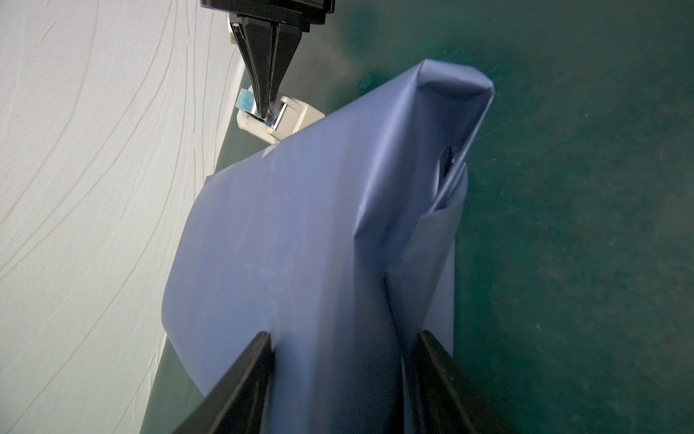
Give the 3D distance separating the surface at <204, 390> and the paper at <300, 232>. No need to be exact.
about 0.10 m
Does the surface at <216, 32> lie farther from the camera than the paper at <300, 232>? True or false?
true
how far away is the surface at <522, 367> from the camera in this shot
No need to be exact.
about 0.10 m
How much distance separates the camera from the surface at <236, 76>? No need to be exact.
about 0.53 m
Give me the direct distance from the surface at <522, 367> to the surface at <223, 182>. No need to be exact.
about 0.20 m
What's the camera's distance to the surface at <223, 182>? No need to be exact.
about 0.18 m
